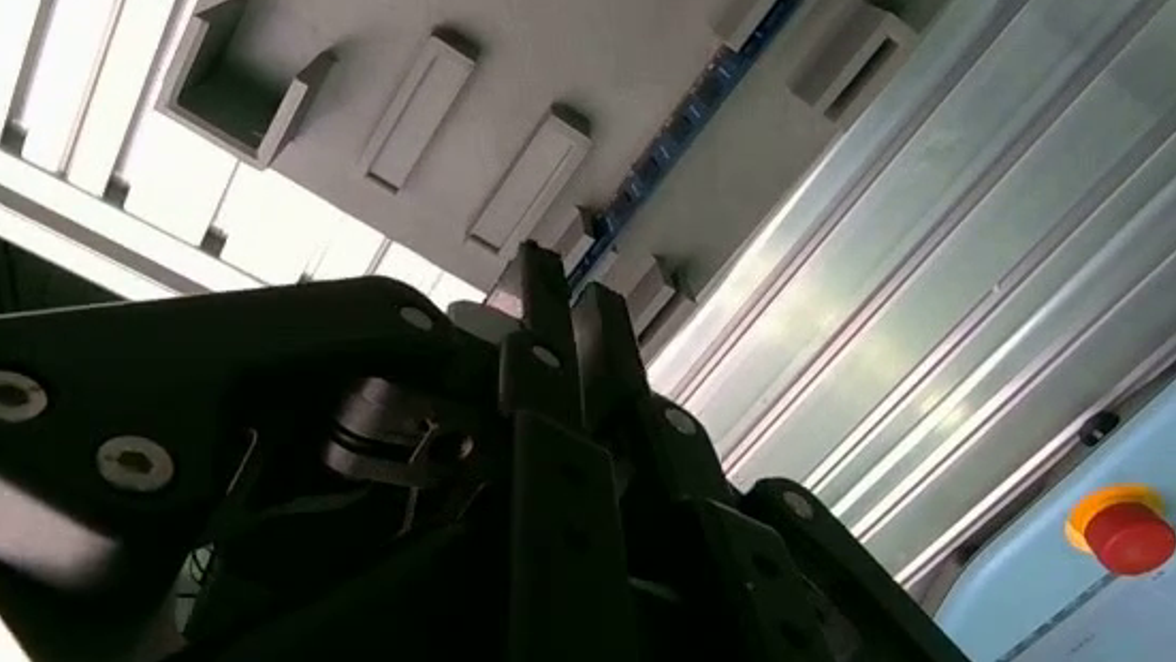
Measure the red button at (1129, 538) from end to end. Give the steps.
Physical size ≈ 2.8 cm
Edges: (1104, 564), (1155, 513)
Apparent size = √((1155 - 1104)² + (564 - 513)²) = 72 px
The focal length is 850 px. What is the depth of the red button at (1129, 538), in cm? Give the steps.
Depth = focal length × physical size / apparent size = 850 × 2.8 / 72 = 33.1 cm
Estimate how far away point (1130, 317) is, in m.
0.34
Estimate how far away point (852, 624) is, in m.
0.11
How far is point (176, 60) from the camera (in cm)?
25.4
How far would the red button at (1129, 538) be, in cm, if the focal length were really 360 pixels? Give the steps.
Depth = focal length × physical size / apparent size = 360 × 2.8 / 72 = 14.0 cm
